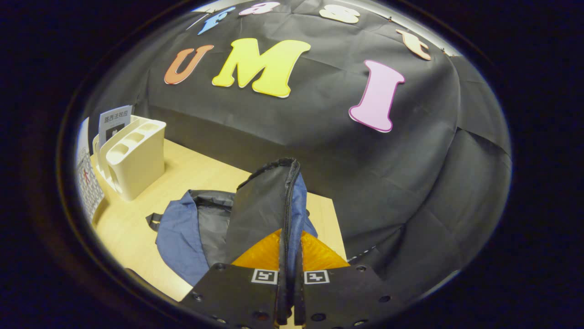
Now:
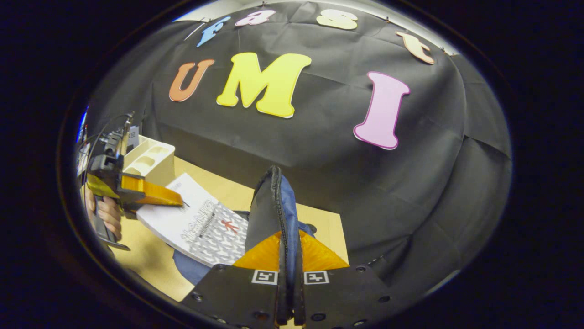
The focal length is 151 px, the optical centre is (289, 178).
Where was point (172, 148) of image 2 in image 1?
[163, 124]
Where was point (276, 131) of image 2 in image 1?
[270, 110]
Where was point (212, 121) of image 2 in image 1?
[206, 101]
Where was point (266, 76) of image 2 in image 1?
[265, 58]
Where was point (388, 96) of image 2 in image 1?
[384, 83]
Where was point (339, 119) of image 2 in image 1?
[334, 101]
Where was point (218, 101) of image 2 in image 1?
[213, 82]
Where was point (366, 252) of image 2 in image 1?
[359, 240]
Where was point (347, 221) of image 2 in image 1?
[340, 206]
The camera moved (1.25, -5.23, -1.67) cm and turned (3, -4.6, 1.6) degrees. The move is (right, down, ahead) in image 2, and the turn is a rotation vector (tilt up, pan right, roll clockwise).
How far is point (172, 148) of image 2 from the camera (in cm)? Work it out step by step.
In image 1: (163, 124)
Lens distortion: too large to triangulate
Depth by eye ≈ 38.1 cm
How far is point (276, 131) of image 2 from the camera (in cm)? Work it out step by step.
In image 1: (270, 110)
Lens distortion: too large to triangulate
Depth by eye ≈ 50.4 cm
